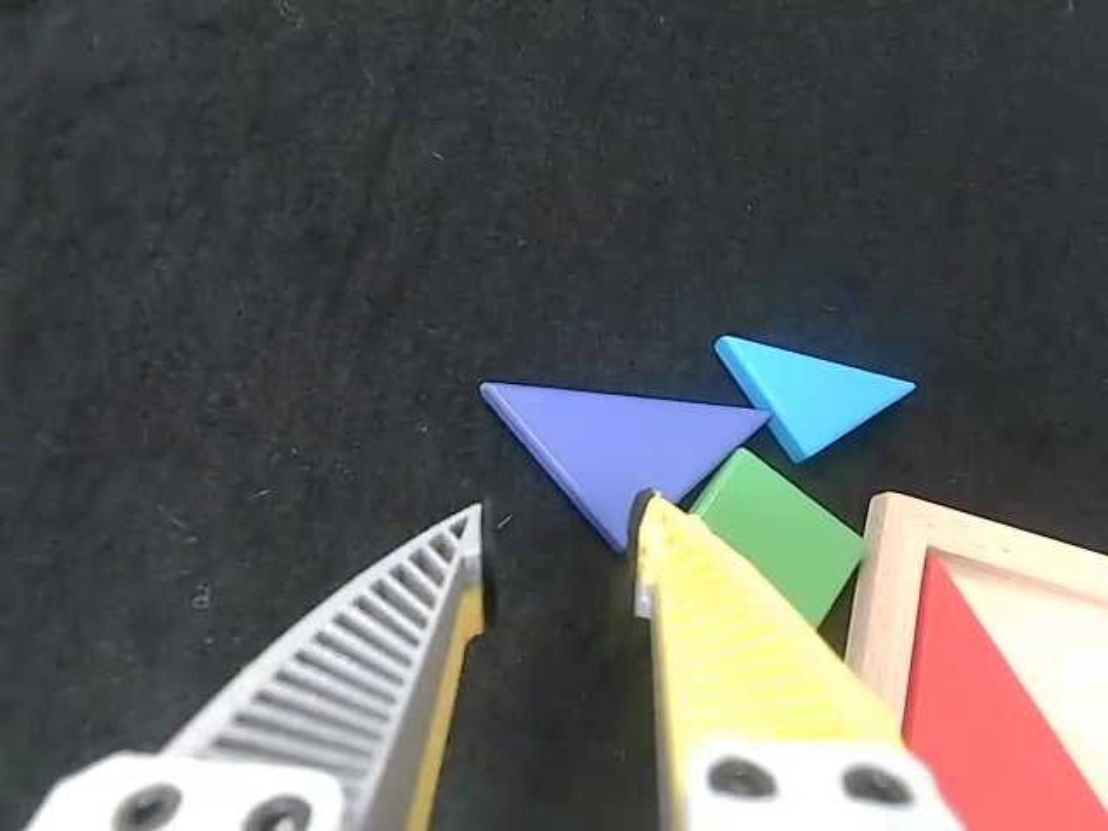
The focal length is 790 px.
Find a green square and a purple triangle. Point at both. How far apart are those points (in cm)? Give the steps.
Green square: pixel (781, 532), depth ~ 17.0 cm
Purple triangle: pixel (624, 442), depth ~ 17.3 cm
Difference in the image plane ~ 3.8 cm
Depth difference = 17.3 - 17.0 = 0.3 cm
Total distance = sqrt(difference in the image plane**2 + depth difference**2) = sqrt(3.8**2 + 0.3**2) = 3.8 cm
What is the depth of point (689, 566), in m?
0.118
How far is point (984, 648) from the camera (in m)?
0.170
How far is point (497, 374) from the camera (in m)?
0.184
